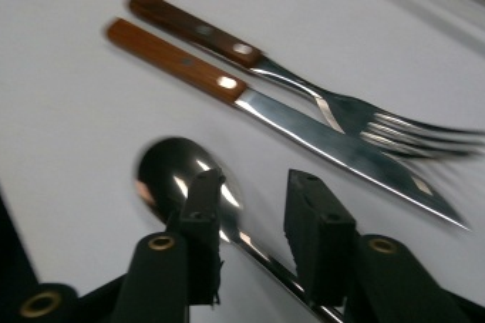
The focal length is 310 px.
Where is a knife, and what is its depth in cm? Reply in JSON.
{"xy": [346, 151], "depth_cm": 13.6}
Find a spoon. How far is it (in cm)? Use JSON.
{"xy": [175, 160], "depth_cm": 12.9}
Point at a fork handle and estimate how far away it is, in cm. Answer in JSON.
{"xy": [242, 57], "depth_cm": 15.9}
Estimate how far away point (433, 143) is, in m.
0.135
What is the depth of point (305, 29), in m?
0.175
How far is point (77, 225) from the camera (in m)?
0.140
